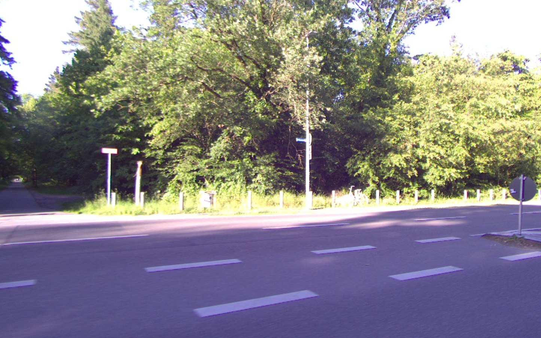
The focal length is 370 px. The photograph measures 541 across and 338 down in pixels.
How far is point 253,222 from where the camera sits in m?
10.5

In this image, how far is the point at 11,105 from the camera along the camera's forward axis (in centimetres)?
1919

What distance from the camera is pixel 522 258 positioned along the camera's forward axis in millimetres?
6623

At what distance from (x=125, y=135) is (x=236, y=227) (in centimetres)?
1404

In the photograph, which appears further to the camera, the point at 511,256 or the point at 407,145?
the point at 407,145

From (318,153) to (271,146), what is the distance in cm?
311

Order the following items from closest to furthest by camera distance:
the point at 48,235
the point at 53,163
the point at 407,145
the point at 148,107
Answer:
the point at 48,235, the point at 148,107, the point at 407,145, the point at 53,163

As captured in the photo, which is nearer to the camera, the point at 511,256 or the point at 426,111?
the point at 511,256

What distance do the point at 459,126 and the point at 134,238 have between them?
2174cm

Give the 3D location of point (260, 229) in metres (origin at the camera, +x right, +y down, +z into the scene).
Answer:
(-0.25, 1.47, 9.37)

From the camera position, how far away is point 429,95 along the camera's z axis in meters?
25.3

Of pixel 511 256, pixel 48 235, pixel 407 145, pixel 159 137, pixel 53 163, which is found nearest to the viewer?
pixel 511 256

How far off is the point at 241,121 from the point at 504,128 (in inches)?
746

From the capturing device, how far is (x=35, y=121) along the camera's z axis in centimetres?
5719

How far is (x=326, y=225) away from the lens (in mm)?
10112

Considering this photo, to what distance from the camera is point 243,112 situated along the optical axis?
58.7 feet

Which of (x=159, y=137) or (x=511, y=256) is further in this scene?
(x=159, y=137)

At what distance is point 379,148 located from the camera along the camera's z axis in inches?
937

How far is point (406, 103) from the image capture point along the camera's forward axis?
24.6 m

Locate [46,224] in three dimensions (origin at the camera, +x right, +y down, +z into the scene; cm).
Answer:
(-579, 138, 978)

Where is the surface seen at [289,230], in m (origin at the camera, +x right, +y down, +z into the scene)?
(0.49, 1.48, 9.24)

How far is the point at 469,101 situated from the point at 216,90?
17.1m

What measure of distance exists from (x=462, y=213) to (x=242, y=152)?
1196 cm
